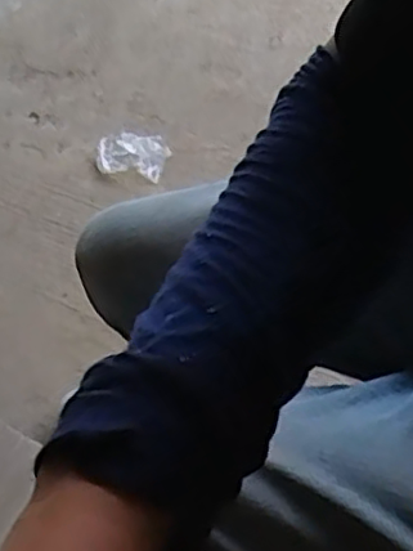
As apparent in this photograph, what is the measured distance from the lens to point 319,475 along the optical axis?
16.33 inches

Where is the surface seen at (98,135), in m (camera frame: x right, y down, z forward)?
(-0.191, -0.246, 1.292)

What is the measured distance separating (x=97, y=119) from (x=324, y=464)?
1.00m

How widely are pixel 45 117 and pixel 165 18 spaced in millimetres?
373

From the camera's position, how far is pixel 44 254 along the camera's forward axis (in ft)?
3.70

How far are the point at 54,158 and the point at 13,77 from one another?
22.6 cm

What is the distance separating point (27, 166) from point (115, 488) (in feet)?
3.42

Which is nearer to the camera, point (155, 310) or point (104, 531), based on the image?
point (104, 531)

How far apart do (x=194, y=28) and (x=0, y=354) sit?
801mm

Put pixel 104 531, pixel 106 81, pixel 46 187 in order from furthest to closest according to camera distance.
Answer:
pixel 106 81, pixel 46 187, pixel 104 531

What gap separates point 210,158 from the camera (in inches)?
50.75

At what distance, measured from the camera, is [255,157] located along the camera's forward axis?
329 mm

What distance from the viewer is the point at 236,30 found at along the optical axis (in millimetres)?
1477

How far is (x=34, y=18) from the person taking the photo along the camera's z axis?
4.726 feet

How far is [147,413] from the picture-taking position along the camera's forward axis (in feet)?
0.81

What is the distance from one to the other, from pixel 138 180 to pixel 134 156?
4.2 cm

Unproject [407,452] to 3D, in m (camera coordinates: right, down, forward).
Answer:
(0.102, 0.088, 0.417)

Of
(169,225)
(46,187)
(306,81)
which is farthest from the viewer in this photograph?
(46,187)

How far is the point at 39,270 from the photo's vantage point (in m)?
1.11

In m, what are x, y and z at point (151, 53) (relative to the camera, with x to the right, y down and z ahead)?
(-0.108, -0.438, 1.432)

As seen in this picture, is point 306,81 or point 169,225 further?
point 169,225

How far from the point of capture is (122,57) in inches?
55.65
